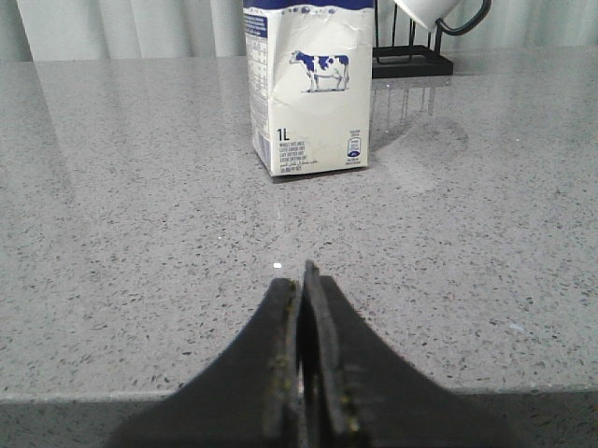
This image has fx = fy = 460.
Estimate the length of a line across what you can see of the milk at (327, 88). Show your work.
Physical size: about 8.4 cm
Opposite edges: (249, 88), (370, 88)
Size in the image = 370 - 249 = 121 px
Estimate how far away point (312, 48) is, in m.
0.289
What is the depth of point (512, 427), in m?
0.182
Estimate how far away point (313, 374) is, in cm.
9.9
